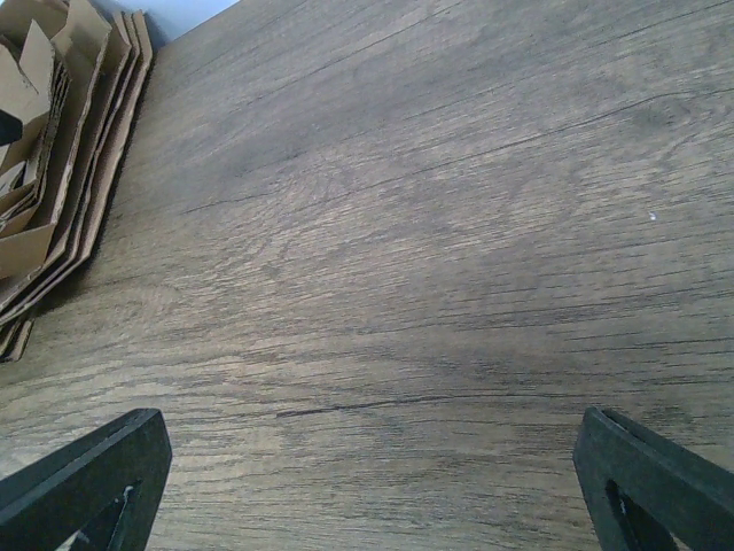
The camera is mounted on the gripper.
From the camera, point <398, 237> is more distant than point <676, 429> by 8.0 cm.
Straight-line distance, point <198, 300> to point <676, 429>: 22.8 cm.
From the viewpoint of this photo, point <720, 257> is 14.3 cm away.
